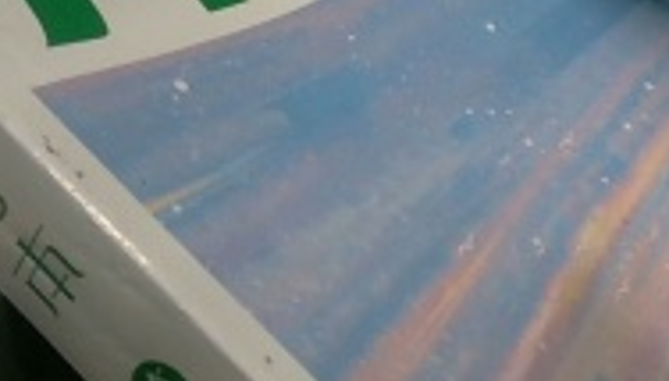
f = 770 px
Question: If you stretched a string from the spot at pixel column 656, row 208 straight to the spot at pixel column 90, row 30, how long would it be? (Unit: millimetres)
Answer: 80mm

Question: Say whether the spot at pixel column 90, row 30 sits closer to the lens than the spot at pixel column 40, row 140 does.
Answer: no

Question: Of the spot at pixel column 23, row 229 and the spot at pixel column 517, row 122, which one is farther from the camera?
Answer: the spot at pixel column 517, row 122

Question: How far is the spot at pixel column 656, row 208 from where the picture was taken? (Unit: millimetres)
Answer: 110mm

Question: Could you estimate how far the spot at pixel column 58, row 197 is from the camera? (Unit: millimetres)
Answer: 67mm

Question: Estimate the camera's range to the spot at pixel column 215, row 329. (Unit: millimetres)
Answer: 66mm

